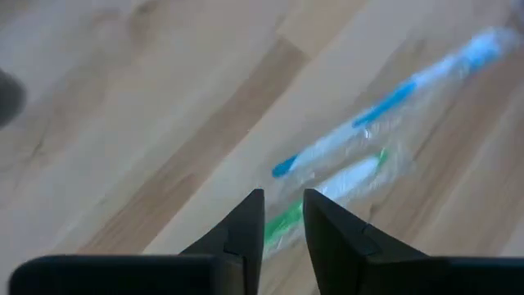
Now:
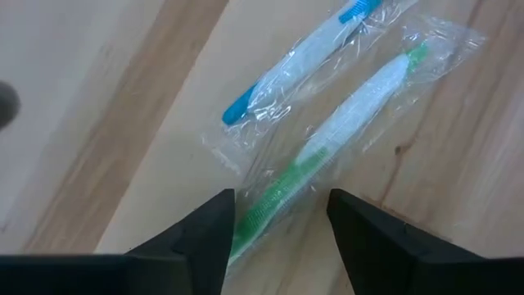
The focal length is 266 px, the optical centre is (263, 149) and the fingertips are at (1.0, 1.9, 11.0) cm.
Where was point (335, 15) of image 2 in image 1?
[351, 122]
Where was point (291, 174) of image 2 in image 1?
[292, 214]
